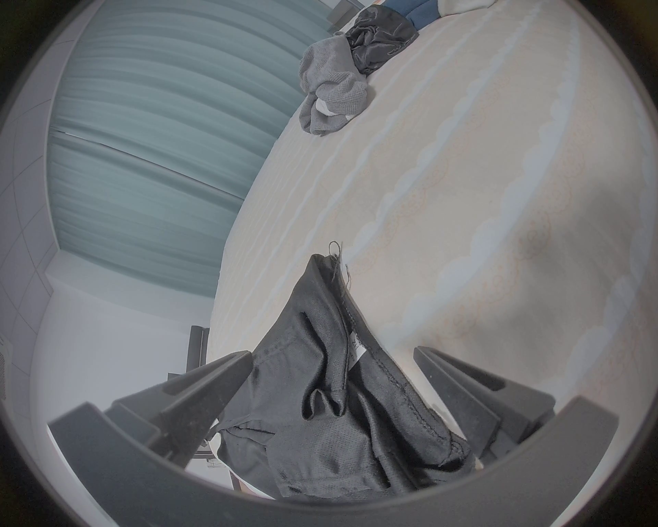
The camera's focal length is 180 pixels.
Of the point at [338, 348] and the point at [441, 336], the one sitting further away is the point at [338, 348].
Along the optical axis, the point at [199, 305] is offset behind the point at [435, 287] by 2001 mm.
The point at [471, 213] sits 84 mm from the camera.
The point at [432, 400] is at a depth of 72 mm.
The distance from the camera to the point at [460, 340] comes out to 73 mm.
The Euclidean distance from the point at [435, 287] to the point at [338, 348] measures 79 mm.
